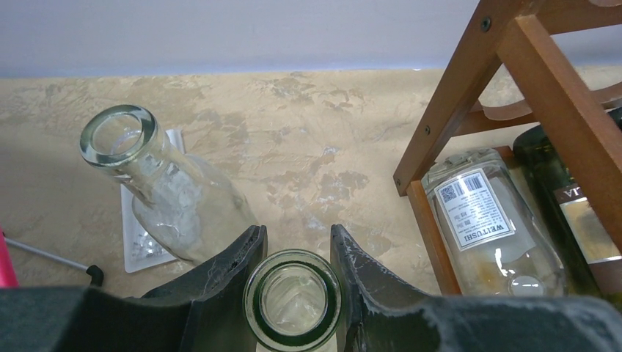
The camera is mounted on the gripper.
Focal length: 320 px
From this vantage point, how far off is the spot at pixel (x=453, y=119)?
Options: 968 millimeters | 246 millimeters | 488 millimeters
246 millimeters
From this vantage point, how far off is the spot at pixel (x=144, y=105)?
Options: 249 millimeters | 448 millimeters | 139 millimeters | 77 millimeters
448 millimeters
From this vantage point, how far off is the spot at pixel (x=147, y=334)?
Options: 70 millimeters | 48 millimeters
48 millimeters
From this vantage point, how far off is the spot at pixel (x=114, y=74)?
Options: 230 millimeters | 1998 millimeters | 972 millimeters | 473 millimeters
473 millimeters
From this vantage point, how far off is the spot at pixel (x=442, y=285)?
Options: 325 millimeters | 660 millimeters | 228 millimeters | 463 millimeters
325 millimeters
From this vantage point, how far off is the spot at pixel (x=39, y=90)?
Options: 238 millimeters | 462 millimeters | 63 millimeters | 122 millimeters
462 millimeters
